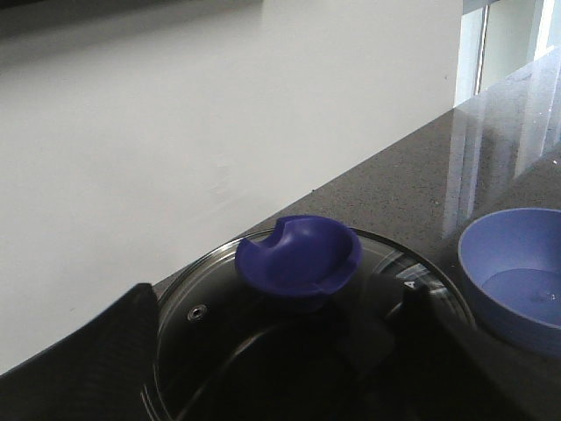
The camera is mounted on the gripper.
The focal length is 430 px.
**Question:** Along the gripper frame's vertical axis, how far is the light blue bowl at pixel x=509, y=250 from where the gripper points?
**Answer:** 12.4 centimeters down

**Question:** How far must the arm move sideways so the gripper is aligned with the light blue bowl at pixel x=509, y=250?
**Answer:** 22.0 centimeters right

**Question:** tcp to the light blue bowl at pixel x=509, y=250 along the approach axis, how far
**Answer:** 26.7 centimeters

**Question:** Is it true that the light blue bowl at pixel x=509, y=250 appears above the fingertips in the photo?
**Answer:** yes

